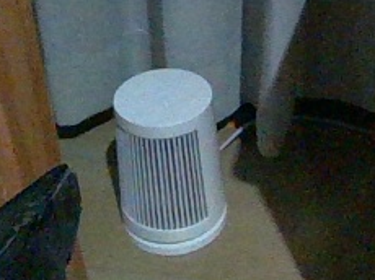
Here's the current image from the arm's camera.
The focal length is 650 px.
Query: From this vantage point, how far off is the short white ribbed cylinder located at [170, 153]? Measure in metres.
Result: 0.725 m
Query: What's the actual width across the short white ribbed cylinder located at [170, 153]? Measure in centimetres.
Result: 12.4 cm
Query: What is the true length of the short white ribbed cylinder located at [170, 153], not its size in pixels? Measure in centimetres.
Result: 22.8 cm
